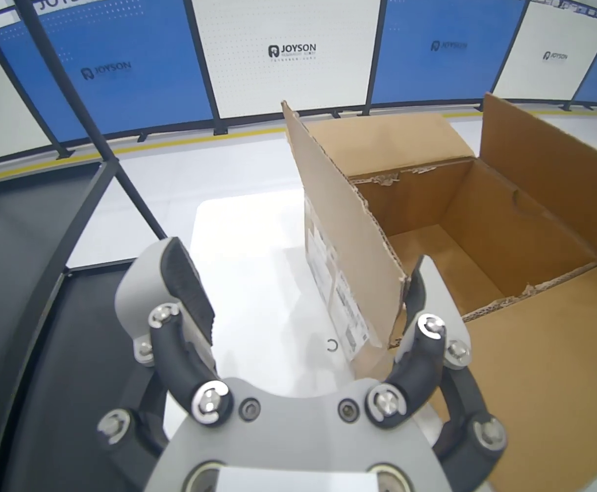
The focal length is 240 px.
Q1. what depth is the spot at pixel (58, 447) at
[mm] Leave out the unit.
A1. 438

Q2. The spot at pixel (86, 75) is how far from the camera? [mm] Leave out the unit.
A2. 1687

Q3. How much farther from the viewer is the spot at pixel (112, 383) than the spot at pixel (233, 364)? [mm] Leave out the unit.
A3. 191

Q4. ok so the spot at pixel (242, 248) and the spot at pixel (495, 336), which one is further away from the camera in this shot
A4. spot at pixel (242, 248)

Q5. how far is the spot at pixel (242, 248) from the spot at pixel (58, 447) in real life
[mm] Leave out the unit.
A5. 586

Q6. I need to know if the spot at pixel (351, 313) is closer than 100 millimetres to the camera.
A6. No

